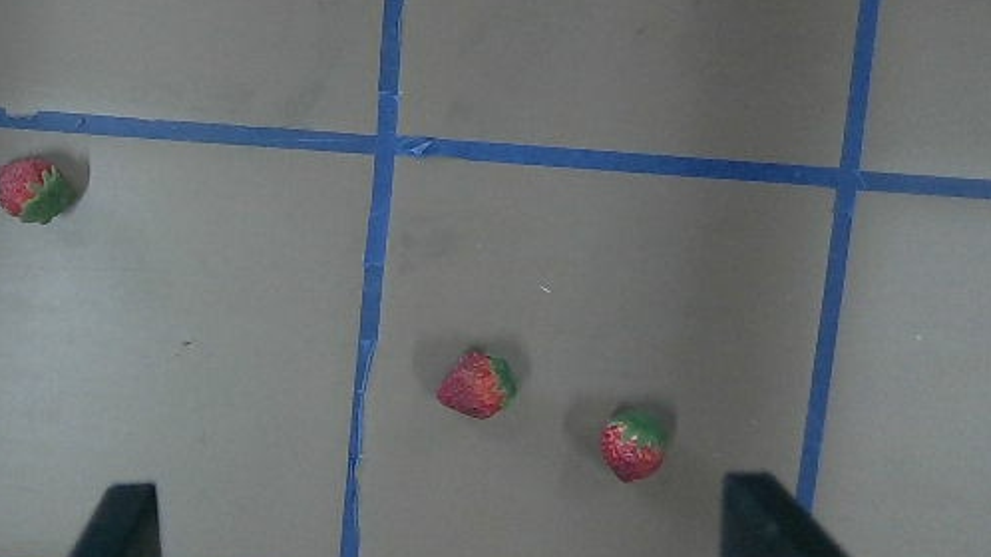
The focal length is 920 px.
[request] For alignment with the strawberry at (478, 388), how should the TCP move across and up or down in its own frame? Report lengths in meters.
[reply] right 0.040 m / down 0.079 m
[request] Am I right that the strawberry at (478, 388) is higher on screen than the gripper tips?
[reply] yes
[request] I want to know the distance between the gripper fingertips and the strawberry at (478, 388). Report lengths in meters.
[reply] about 0.296 m
